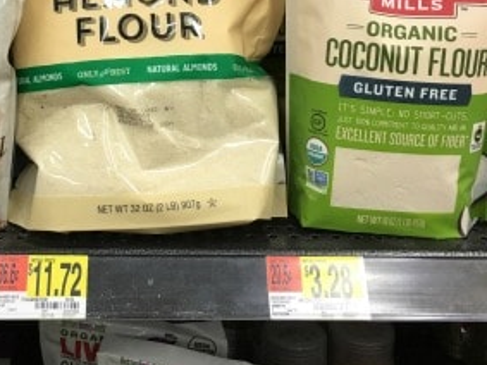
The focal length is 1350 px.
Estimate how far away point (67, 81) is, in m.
0.95
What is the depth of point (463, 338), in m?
1.22
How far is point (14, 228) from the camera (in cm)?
96.0
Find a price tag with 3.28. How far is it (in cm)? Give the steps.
Position in the image: (317, 286)
Opposite edges: (267, 284), (367, 290)
Span in the image = √((367 - 267)² + (290 - 284)²) = 100 px
Physical span ≈ 6.6 cm
Distance = focal length × physical span / span in the image = 1350 × 6.6 / 100 = 89.1 cm
